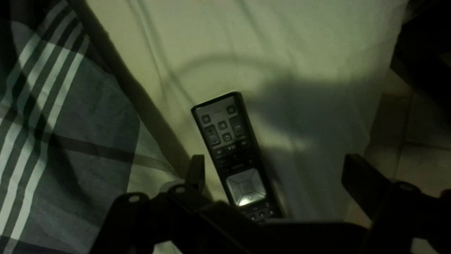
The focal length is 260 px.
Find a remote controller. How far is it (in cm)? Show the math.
Position in the image: (236, 155)
Endpoints: (216, 169), (261, 153)
Span in the image = √((261 - 216)² + (169 - 153)²) = 48 px
Physical span ≈ 4.8 cm
Distance from the camera = focal length × physical span / span in the image = 260 × 4.8 / 48 = 26.0 cm
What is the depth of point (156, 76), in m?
0.28
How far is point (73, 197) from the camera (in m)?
0.18
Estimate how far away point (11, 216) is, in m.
0.17
